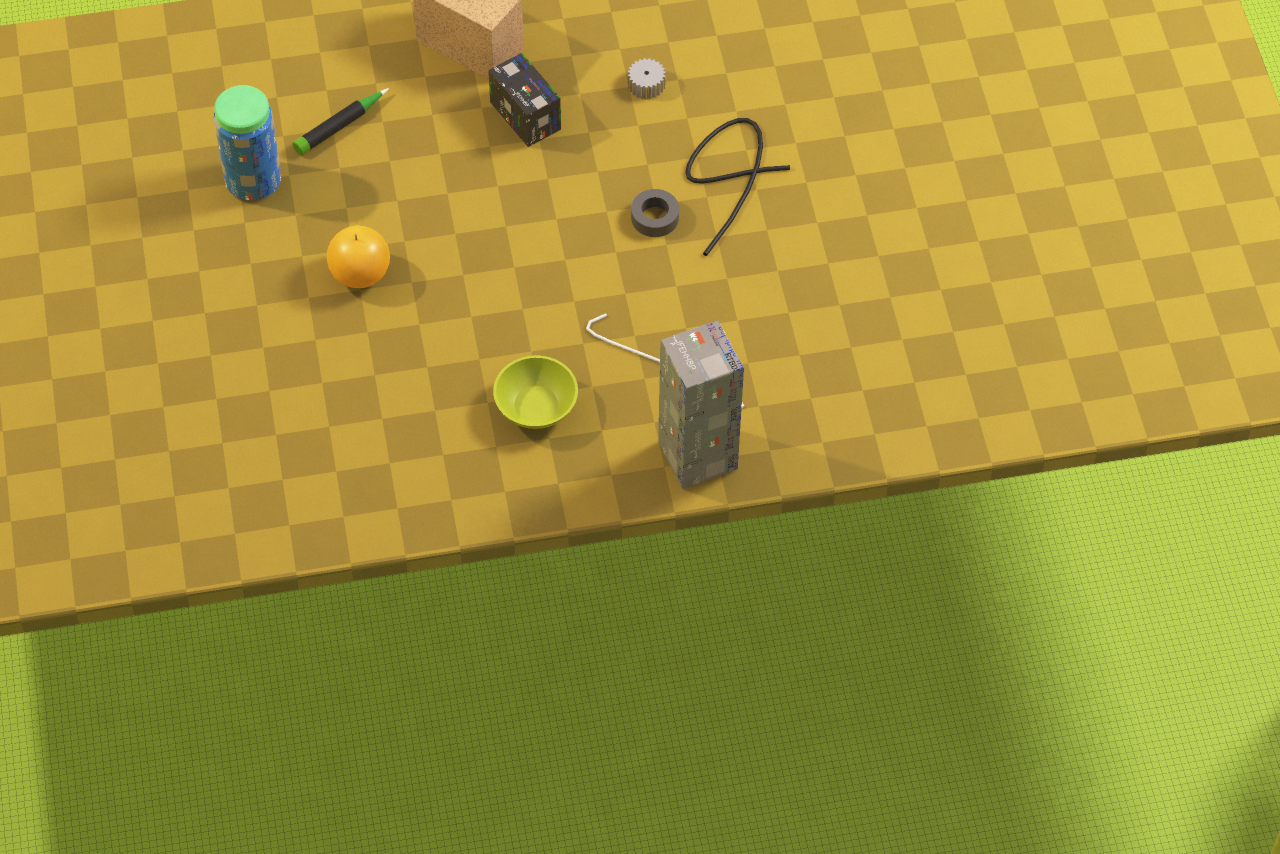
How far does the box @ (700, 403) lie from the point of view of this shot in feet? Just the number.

10.8

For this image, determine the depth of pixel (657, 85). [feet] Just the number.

12.2

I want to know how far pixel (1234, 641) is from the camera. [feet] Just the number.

13.7

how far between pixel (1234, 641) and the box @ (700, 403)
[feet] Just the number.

3.9

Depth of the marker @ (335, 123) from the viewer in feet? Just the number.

12.1

